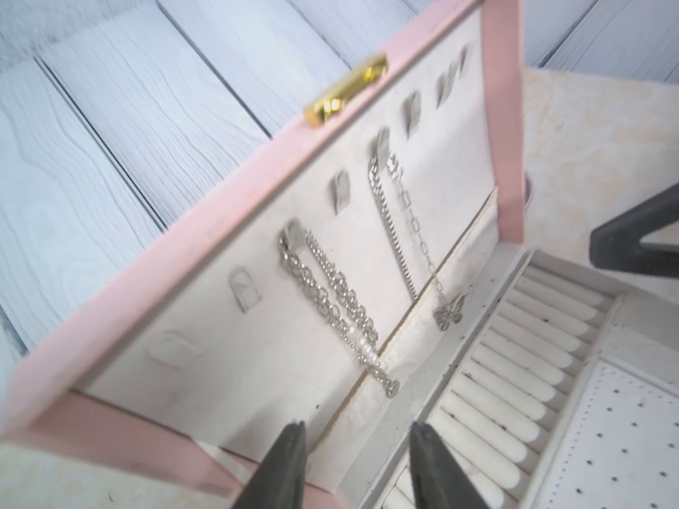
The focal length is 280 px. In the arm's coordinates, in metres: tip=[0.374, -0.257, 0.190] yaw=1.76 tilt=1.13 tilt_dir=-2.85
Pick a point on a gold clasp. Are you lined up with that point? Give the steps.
Gold clasp: pixel (368, 71)
Going straight down, the gripper lands at: (384, 461)
Offset right in the picture ≈ 0.022 m (measured parallel to the ground, though from here the point appears left of the landing spot)
Offset up in the picture ≈ 0.076 m
Picture right, in the arm's axes = (cos(yaw), sin(yaw)) = (cos(1.76), sin(1.76)) = (-0.188, 0.982)
Picture up, in the arm's axes = (-sin(yaw), cos(yaw)) = (-0.982, -0.188)
Move = offset right × picture right + offset up × picture up = 0.022 × (-0.188, 0.982) + 0.076 × (-0.982, -0.188) = (-0.079, 0.007) m
Target = tip + move = (0.374, -0.257) + (-0.079, 0.007) = (0.295, -0.250) m
Distance to move = √((-0.079)² + 0.007²) = 0.079 m
Lined up (within 0.02 m)? 0.079 ≥ 0.02, so no
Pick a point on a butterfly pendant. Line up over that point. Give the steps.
Butterfly pendant: pixel (447, 313)
Going straight down, the gripper lands at: (384, 461)
Offset right in the picture ≈ 0.054 m
Offset up in the picture ≈ 0.079 m
Picture right, in the arm's axes = (cos(yaw), sin(yaw)) = (cos(1.76), sin(1.76)) = (-0.188, 0.982)
Picture up, in the arm's axes = (-sin(yaw), cos(yaw)) = (-0.982, -0.188)
Move = offset right × picture right + offset up × picture up = 0.054 × (-0.188, 0.982) + 0.079 × (-0.982, -0.188) = (-0.088, 0.038) m
Target = tip + move = (0.374, -0.257) + (-0.088, 0.038) = (0.286, -0.219) m
Distance to move = √((-0.088)² + 0.038²) = 0.096 m
Lined up already (within 0.02 m)? 0.096 ≥ 0.02, so no
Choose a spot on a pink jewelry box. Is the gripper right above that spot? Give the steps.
Pink jewelry box: pixel (102, 361)
Going straight down, the gripper lands at: (384, 461)
Offset right in the picture ≈ -0.055 m
Offset up in the picture ≈ 0.010 m
Picture right, in the arm's axes = (cos(yaw), sin(yaw)) = (cos(1.76), sin(1.76)) = (-0.188, 0.982)
Picture up, in the arm's axes = (-sin(yaw), cos(yaw)) = (-0.982, -0.188)
Move = offset right × picture right + offset up × picture up = -0.055 × (-0.188, 0.982) + 0.010 × (-0.982, -0.188) = (0.001, -0.056) m
Target = tip + move = (0.374, -0.257) + (0.001, -0.056) = (0.375, -0.313) m
Distance to move = √(0.001² + (-0.056)²) = 0.056 m
Lined up (within 0.02 m)? 0.056 ≥ 0.02, so no
